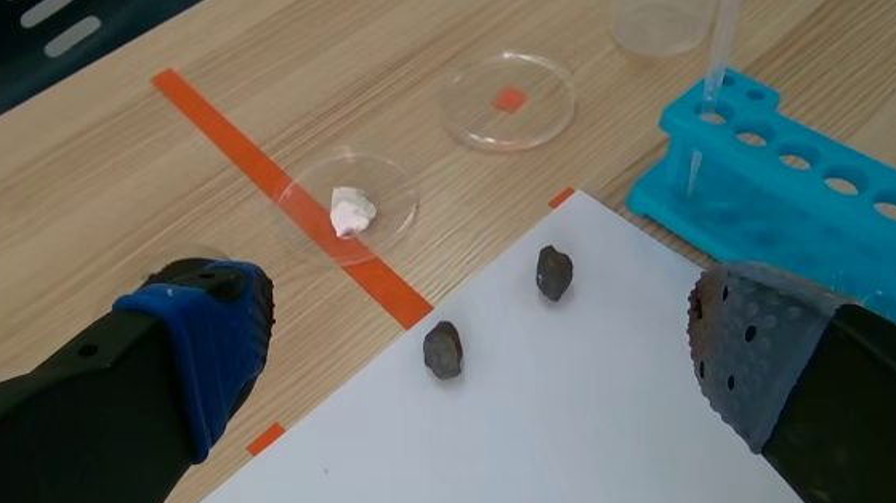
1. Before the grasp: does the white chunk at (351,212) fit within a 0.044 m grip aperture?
Yes.
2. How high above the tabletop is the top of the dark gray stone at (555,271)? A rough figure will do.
0.02 m.
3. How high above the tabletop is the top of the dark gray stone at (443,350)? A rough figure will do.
0.02 m.
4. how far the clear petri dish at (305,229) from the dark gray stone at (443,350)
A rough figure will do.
0.13 m.
